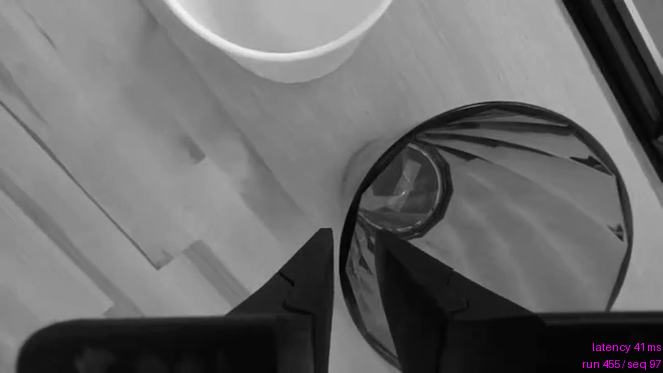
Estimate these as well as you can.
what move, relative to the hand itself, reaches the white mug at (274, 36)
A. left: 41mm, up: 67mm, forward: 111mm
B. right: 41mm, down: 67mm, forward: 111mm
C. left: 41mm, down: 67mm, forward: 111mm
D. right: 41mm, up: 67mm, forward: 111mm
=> A
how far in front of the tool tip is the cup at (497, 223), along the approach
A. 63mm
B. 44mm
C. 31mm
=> B
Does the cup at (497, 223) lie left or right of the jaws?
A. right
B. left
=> A
